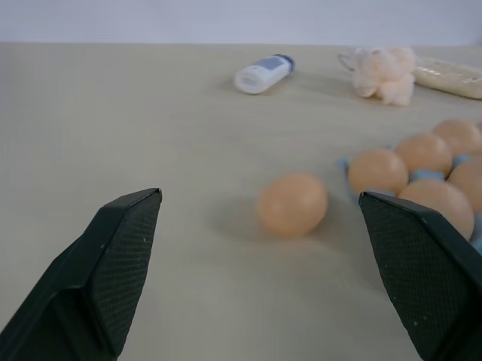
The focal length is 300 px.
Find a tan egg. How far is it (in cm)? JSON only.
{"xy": [291, 206], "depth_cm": 17.7}
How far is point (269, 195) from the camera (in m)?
0.180
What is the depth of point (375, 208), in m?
0.093
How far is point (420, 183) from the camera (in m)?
0.175
